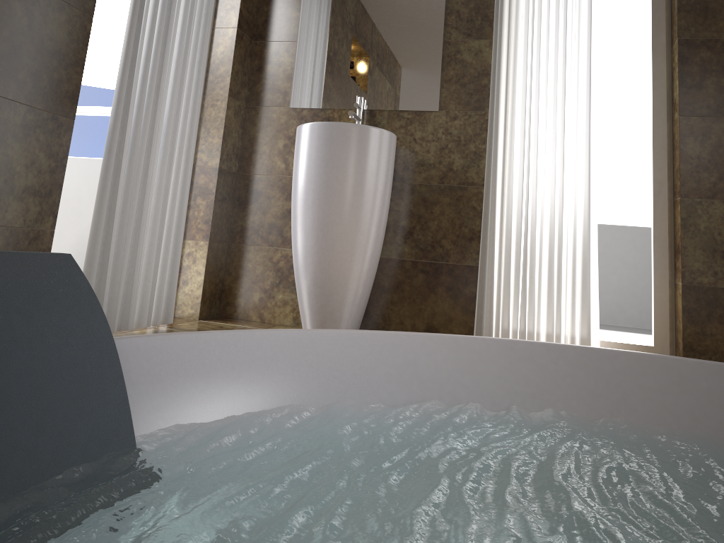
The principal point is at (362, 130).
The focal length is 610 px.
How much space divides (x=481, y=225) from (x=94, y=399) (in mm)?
2166

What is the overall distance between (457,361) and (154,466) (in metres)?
0.73

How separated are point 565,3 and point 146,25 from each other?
73.4 inches

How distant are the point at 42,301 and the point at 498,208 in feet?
7.21

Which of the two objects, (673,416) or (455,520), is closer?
(455,520)

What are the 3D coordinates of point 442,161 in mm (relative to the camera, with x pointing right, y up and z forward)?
(379, -145, 2888)

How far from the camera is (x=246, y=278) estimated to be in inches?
119

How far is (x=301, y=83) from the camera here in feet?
10.3

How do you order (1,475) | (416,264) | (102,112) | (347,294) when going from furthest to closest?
(102,112)
(416,264)
(347,294)
(1,475)

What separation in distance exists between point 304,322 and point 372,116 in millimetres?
1028

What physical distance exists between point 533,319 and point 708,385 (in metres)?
1.38

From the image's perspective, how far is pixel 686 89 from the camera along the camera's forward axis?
8.80ft

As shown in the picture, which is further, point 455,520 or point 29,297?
point 29,297

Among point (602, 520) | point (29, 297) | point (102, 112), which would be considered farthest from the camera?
point (102, 112)

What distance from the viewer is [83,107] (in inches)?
121

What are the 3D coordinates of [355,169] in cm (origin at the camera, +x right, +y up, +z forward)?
(-3, -16, 255)

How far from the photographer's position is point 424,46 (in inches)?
119

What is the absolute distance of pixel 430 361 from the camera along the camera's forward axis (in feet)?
4.24

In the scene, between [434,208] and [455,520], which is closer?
[455,520]

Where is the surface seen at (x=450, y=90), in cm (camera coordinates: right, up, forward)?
(43, 19, 295)

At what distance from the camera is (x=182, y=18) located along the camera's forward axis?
2535 mm

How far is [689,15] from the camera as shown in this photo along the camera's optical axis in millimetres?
2745

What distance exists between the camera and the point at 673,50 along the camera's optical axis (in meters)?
2.81
